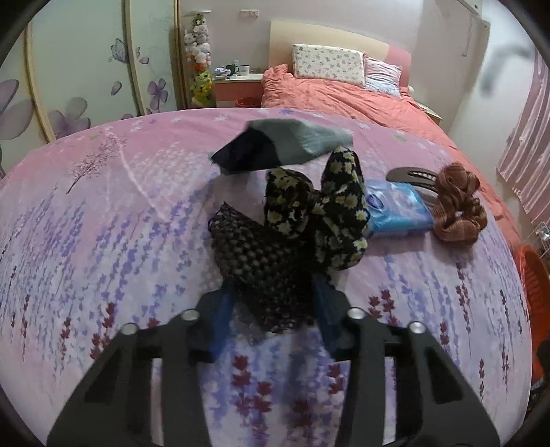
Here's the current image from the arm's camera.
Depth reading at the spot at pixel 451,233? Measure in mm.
137
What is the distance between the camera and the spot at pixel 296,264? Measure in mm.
116
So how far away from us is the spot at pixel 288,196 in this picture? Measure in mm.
131
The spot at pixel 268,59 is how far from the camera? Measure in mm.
1471
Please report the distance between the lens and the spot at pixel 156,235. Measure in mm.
142
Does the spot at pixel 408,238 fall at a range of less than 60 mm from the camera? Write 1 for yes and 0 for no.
0
